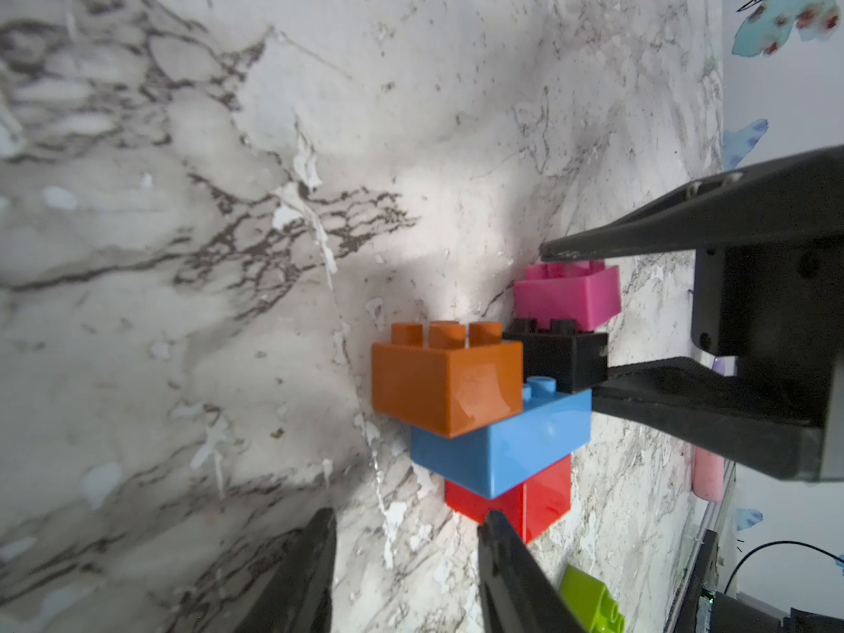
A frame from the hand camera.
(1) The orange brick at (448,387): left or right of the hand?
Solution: For the orange brick at (448,387), it's right.
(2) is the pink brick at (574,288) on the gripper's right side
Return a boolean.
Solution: true
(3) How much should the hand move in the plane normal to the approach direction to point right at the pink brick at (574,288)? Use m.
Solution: To center the pink brick at (574,288) on the tool axis, the gripper moves 0.060 metres to the right and 0.041 metres up.
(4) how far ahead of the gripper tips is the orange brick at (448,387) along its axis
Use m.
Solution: 0.006 metres from the fingertips.
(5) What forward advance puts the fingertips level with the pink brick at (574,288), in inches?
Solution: The pink brick at (574,288) is 2.2 inches ahead.
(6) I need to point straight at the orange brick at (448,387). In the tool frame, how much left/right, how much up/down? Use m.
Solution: It's 0.010 metres to the right and 0.037 metres up in the gripper's frame.
